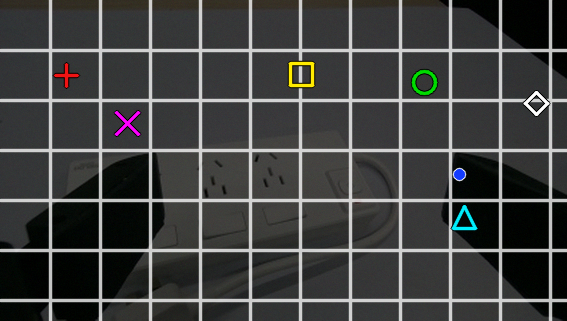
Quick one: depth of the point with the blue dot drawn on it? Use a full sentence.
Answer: In this image, the depth of the point with the blue dot drawn on it is roughly 0.085m.
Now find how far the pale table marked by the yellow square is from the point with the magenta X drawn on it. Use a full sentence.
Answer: The pale table marked by the yellow square lies at a distance from the point with the magenta X drawn on it of about 0.198m.
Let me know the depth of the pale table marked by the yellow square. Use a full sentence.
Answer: From where the picture was taken, the pale table marked by the yellow square is about 0.349m away.
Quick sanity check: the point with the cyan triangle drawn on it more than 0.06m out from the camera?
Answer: Yes.
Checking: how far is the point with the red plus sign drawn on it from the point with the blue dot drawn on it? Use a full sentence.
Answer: The Euclidean distance from the point with the red plus sign drawn on it to the point with the blue dot drawn on it measures 0.334m.
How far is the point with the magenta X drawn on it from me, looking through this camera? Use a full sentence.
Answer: From where the picture was taken, the point with the magenta X drawn on it is about 0.257m away.
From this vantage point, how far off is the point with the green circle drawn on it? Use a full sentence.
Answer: From the lens, the point with the green circle drawn on it is about 0.393m away.
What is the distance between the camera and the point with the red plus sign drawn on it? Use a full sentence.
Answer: The depth of the point with the red plus sign drawn on it is 0.276m.
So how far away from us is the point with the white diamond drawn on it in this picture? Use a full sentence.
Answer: The point with the white diamond drawn on it has a depth from the camera of 0.424m.
